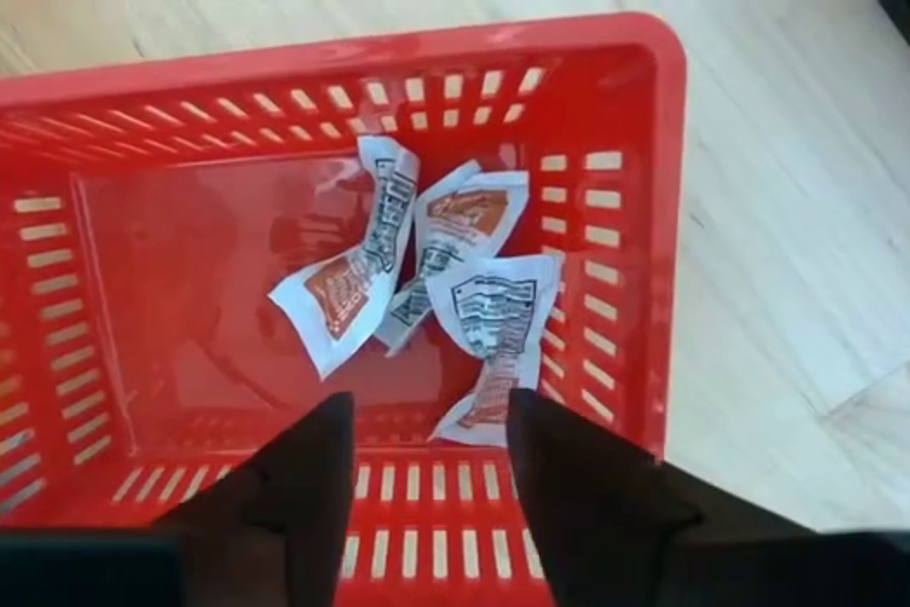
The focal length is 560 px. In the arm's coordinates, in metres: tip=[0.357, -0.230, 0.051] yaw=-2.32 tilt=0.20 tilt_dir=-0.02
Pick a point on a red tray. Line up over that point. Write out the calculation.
Red tray: at (26, 158)
Going straight down, the gripper lands at: (435, 345)
Gap right in the image ≈ -0.097 m
Gap up in the image ≈ 0.049 m
Image right, in the arm's axes = (cos(yaw), sin(yaw)) = (cos(-2.32), sin(-2.32)) = (-0.681, -0.732)
Image up, in the arm's axes = (-sin(yaw), cos(yaw)) = (0.732, -0.681)
Move = gap right × image right + gap up × image up = -0.097 × (-0.681, -0.732) + 0.049 × (0.732, -0.681) = (0.102, 0.038) m
New position = tip + move = (0.357, -0.230) + (0.102, 0.038) = (0.459, -0.192) m
Length of the move = √(0.102² + 0.038²) = 0.109 m
Lined up already (within 0.02 m)? 0.109 ≥ 0.02, so no
